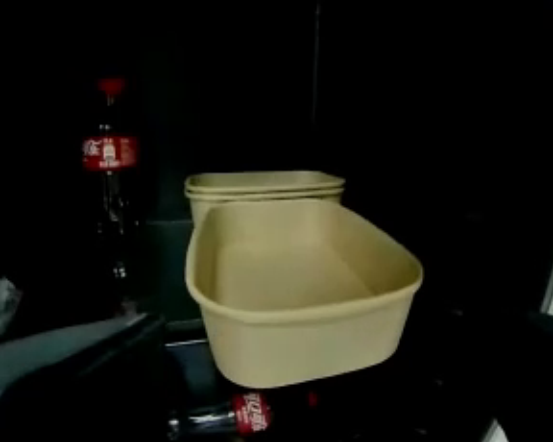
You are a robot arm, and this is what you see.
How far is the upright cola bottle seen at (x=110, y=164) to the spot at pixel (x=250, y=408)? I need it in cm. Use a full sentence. Going straight from the upright cola bottle seen at (x=110, y=164) to the spot at pixel (x=250, y=408) covers 36 cm.
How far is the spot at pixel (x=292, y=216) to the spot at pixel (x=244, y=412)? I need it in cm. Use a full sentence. Going straight from the spot at pixel (x=292, y=216) to the spot at pixel (x=244, y=412) covers 31 cm.
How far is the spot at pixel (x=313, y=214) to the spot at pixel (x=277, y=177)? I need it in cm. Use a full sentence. Going straight from the spot at pixel (x=313, y=214) to the spot at pixel (x=277, y=177) covers 13 cm.
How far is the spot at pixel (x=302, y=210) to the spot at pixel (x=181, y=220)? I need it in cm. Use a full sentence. Going straight from the spot at pixel (x=302, y=210) to the spot at pixel (x=181, y=220) covers 20 cm.
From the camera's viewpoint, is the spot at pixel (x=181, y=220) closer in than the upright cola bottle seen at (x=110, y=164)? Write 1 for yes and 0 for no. 0
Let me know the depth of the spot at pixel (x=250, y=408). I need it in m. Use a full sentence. From the viewpoint of this photo, the spot at pixel (x=250, y=408) is 0.39 m away.
